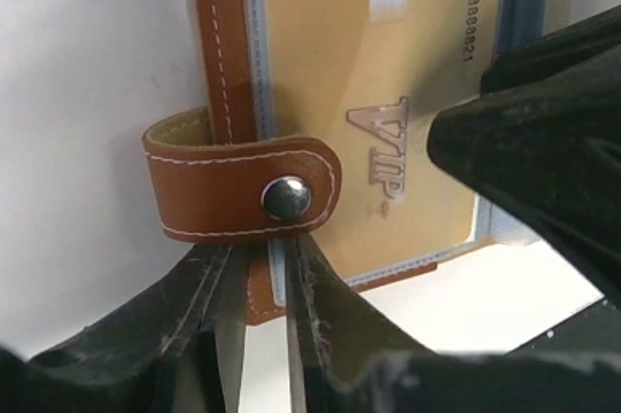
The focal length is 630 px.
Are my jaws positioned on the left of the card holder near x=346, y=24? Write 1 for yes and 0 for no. 1
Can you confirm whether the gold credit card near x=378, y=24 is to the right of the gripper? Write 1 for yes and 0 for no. 1
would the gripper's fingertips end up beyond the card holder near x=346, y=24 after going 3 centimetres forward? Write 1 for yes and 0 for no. 1
